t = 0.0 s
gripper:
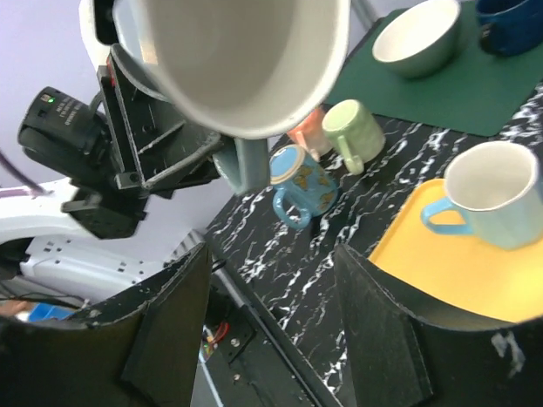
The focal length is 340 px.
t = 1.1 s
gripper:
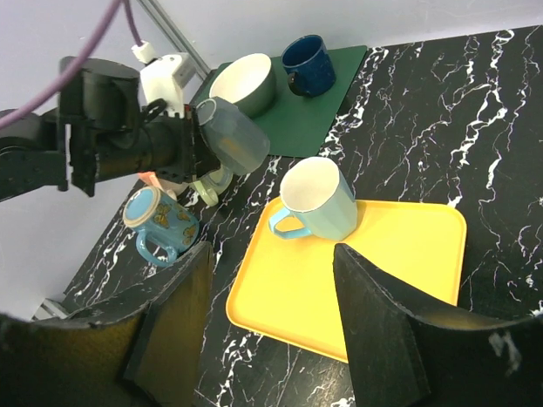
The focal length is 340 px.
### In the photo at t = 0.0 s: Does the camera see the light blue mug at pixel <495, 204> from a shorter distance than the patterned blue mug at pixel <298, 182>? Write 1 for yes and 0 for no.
1

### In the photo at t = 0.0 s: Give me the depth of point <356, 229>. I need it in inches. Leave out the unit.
21.5

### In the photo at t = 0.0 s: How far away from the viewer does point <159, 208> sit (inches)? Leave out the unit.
32.6

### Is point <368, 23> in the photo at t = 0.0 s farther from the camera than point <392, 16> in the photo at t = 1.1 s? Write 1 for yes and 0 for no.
1

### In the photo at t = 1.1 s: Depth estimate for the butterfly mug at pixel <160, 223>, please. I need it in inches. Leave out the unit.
23.0

